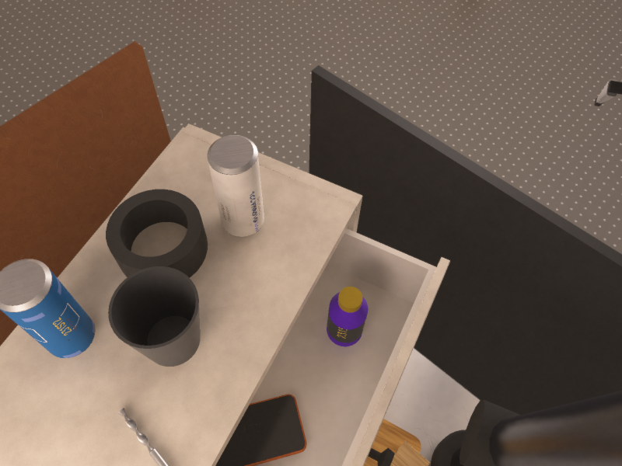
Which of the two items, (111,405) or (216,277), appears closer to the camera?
(111,405)

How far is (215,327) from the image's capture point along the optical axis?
24.38 inches

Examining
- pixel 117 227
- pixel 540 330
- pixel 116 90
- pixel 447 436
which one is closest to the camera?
pixel 117 227

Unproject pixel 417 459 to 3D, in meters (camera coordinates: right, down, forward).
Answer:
(0.156, 0.332, 0.813)

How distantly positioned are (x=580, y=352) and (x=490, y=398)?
1.455 feet

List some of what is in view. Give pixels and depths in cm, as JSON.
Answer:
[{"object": "bottle", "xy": [347, 317], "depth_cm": 69.6}, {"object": "cup", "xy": [158, 314], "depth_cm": 61.0}]

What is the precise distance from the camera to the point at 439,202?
40.82 inches

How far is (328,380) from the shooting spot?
742 mm

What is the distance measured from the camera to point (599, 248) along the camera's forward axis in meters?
0.85

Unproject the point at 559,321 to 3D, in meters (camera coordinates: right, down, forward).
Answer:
(0.461, 0.165, 1.028)

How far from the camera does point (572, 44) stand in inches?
89.40

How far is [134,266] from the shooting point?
0.60 m

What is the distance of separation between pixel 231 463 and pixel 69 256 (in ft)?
2.01

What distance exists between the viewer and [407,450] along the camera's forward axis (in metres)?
0.82

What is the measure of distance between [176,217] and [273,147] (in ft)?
4.32

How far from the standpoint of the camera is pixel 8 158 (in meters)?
0.85

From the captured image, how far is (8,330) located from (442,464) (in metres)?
0.84
